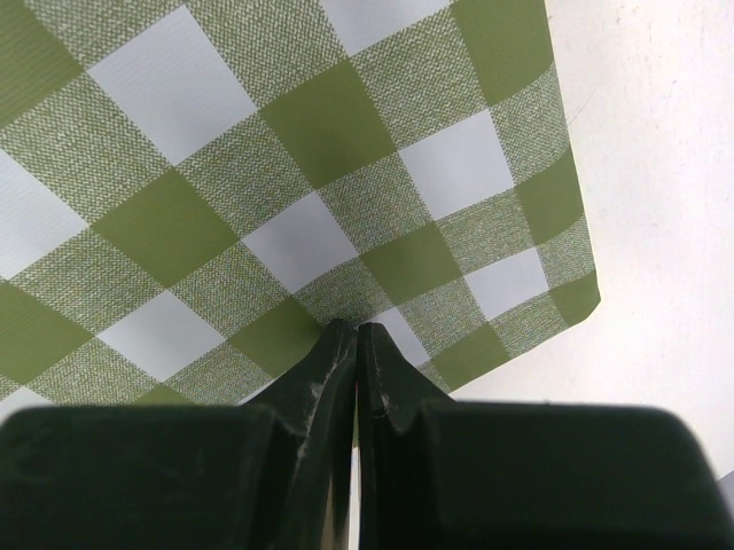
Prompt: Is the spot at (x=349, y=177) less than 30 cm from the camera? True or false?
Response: true

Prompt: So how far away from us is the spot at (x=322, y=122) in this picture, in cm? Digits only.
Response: 10.7

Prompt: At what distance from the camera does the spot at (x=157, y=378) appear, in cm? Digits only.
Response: 13.5

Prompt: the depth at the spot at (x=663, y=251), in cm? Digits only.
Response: 18.4

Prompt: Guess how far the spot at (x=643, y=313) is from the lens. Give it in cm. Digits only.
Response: 20.6

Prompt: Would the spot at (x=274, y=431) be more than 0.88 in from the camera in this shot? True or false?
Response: true

